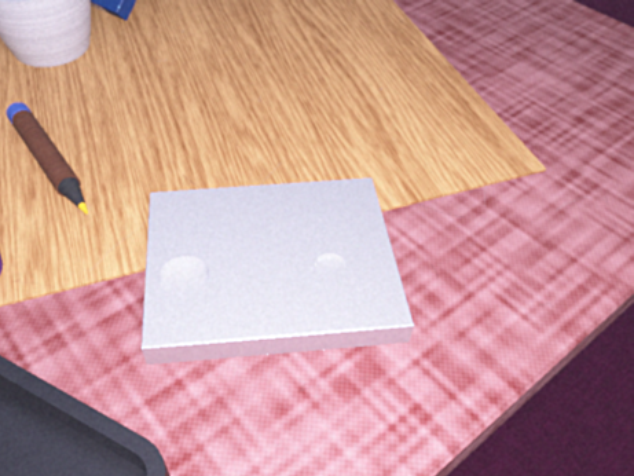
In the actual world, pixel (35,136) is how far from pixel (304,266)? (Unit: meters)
0.17 metres.
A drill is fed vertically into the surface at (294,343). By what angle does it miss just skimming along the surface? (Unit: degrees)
0°.
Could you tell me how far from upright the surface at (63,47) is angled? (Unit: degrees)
15°.
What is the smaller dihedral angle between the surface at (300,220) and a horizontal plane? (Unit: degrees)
0°.
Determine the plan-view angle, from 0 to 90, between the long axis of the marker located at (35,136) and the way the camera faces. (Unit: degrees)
40°.
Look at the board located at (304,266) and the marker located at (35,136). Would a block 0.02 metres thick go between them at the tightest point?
Yes.
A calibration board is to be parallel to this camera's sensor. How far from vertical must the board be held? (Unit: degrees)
48°.
